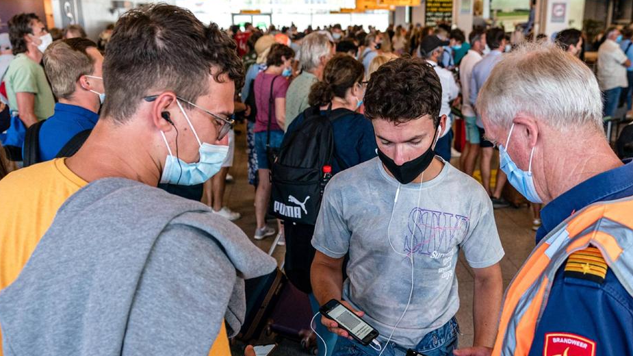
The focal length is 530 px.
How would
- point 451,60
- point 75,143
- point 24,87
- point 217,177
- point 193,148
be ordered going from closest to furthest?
point 193,148 < point 75,143 < point 24,87 < point 217,177 < point 451,60

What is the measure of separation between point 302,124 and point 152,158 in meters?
1.90

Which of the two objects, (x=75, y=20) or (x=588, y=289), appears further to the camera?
(x=75, y=20)

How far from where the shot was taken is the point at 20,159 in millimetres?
4060

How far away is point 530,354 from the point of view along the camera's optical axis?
3.23ft

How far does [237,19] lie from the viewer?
33173 mm

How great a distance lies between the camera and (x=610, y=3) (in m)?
38.6

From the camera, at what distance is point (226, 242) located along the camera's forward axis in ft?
2.90

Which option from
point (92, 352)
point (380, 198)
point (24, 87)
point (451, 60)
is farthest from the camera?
point (451, 60)

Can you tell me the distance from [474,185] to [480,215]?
0.11 m

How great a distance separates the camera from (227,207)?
19.6 ft

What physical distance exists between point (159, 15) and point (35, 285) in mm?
589

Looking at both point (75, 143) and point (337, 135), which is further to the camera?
point (337, 135)

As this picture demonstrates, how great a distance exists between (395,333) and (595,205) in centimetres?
94

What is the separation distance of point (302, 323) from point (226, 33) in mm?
2384

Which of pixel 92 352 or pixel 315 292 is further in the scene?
pixel 315 292

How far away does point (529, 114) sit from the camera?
4.01 ft

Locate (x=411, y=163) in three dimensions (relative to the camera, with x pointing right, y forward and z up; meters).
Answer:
(0.32, 1.78, 0.05)

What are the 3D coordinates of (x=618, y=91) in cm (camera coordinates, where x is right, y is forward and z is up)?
(530, 931, 152)

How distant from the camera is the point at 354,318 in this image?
169cm

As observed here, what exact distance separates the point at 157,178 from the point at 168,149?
0.22 feet

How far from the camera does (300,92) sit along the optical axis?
4611 millimetres

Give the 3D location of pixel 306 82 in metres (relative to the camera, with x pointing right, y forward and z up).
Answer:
(-0.09, 4.62, 0.84)
